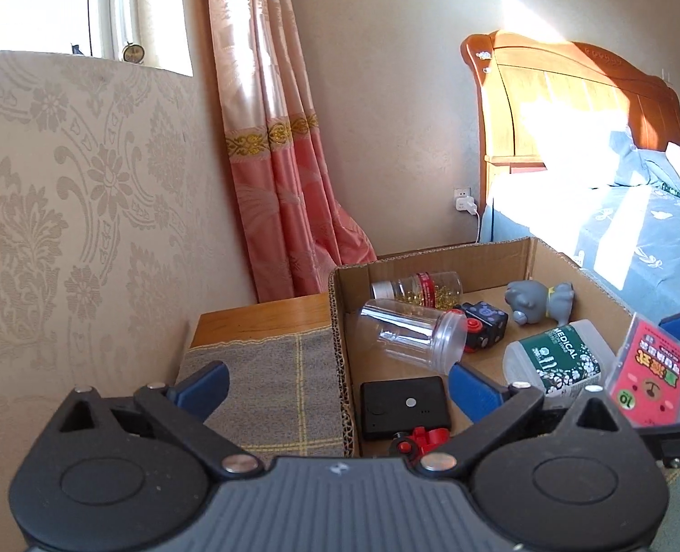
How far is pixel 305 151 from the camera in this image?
0.91 meters

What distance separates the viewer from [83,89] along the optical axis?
211 mm

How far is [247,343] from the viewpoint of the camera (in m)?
0.37

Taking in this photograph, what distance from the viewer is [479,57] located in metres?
1.07

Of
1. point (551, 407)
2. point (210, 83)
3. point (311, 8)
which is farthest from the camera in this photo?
point (311, 8)

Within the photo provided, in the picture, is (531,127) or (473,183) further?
(473,183)

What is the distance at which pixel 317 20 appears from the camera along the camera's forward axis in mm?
1034

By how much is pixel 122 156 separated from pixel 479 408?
39.0 cm

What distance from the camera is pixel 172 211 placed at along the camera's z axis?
434 mm

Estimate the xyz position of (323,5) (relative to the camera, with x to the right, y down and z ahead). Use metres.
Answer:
(-0.062, -1.060, 1.005)

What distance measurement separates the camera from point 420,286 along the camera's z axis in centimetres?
33.5

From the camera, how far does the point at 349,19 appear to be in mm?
1048

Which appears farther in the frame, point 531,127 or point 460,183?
point 460,183

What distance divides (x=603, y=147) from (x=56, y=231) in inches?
68.35

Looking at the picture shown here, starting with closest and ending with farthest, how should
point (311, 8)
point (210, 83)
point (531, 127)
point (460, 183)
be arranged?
1. point (210, 83)
2. point (311, 8)
3. point (531, 127)
4. point (460, 183)

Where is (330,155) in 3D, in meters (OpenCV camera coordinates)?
(-0.040, -0.486, 1.300)

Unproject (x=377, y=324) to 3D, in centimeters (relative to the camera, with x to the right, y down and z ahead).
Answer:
(3.3, 4.2, 29.5)

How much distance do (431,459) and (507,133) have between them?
4.618ft

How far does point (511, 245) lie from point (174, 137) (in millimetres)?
507

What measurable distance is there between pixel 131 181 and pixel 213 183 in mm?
350

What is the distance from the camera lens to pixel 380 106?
123.9cm

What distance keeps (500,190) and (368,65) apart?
28.24 inches
